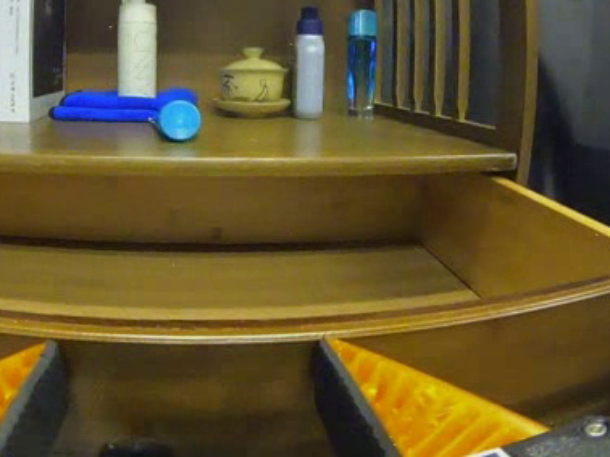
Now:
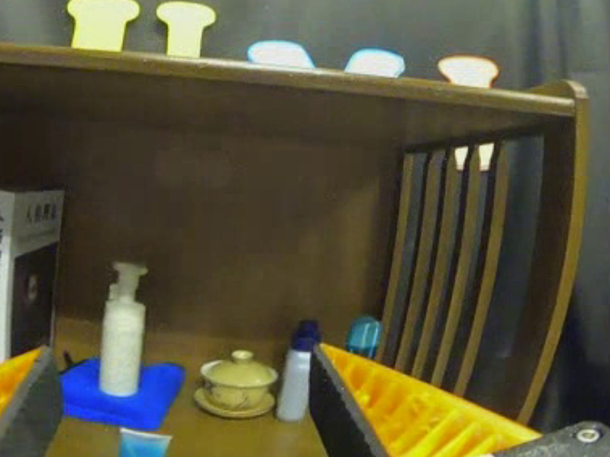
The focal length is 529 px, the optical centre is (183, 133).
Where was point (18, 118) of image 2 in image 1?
out of view
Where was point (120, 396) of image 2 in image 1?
[140, 98]
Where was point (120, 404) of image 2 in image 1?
[142, 104]
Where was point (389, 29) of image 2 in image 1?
out of view
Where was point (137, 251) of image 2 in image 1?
out of view
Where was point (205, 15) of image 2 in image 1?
out of view
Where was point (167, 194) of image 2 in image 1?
out of view
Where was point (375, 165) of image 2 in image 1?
out of view
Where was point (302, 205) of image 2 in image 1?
out of view
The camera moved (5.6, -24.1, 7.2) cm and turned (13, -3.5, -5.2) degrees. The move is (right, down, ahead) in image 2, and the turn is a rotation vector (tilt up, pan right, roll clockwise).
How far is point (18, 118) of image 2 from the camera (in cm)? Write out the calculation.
Same point in image 1: out of view, so can't triangulate
Depth ≈ 65.3 cm
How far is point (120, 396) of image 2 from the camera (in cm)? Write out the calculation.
Same point in image 1: (140, 98)
Lens distortion: too large to triangulate
Depth ≈ 49.6 cm
